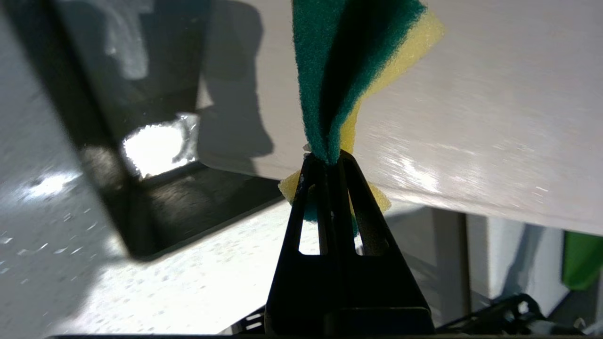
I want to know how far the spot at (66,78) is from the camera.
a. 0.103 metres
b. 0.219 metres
b. 0.219 metres
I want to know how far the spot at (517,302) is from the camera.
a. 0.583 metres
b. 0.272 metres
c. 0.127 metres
a. 0.583 metres
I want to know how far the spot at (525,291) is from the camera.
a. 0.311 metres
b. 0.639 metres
b. 0.639 metres
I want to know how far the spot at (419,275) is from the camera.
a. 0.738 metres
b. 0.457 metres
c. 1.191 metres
a. 0.738 metres
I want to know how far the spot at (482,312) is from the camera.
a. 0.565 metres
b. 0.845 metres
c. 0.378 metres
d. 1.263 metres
a. 0.565 metres
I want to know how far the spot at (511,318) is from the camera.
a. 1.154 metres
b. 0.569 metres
b. 0.569 metres
